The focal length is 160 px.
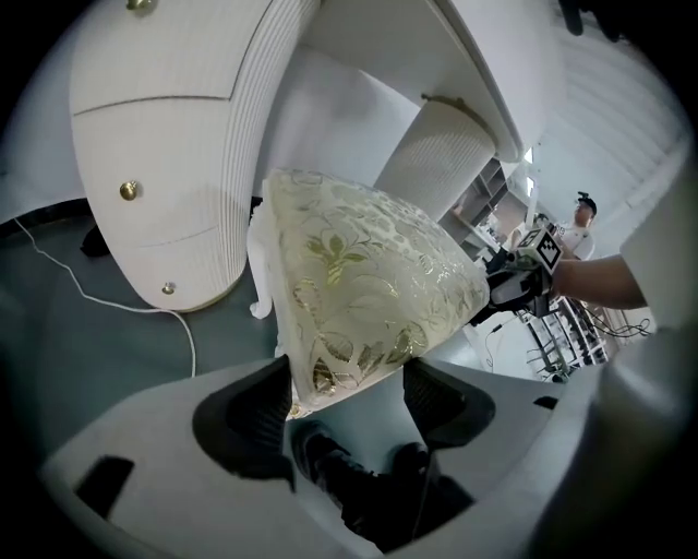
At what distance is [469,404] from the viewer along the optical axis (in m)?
0.042

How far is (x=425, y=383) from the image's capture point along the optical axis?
64 mm
